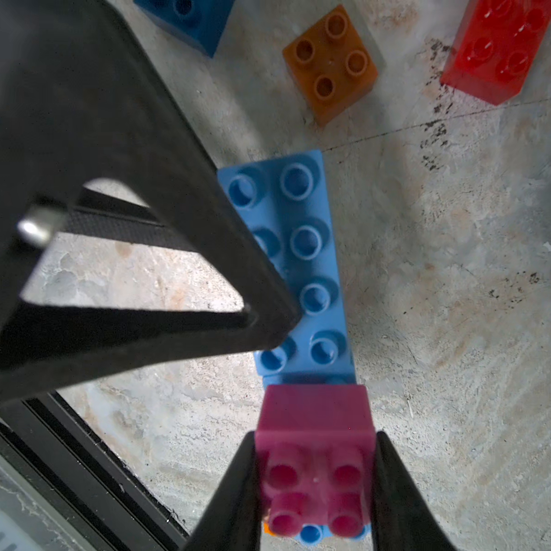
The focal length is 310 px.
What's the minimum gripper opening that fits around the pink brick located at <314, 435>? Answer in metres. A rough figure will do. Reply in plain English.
A gripper closing on the pink brick located at <314, 435> needs an opening of about 0.03m.
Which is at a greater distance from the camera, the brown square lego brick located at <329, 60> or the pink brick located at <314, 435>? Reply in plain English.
Between the brown square lego brick located at <329, 60> and the pink brick located at <314, 435>, the one lying at greater depth is the brown square lego brick.
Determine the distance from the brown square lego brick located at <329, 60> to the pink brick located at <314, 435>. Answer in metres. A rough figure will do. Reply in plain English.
The distance from the brown square lego brick located at <329, 60> to the pink brick located at <314, 435> is 0.14m.
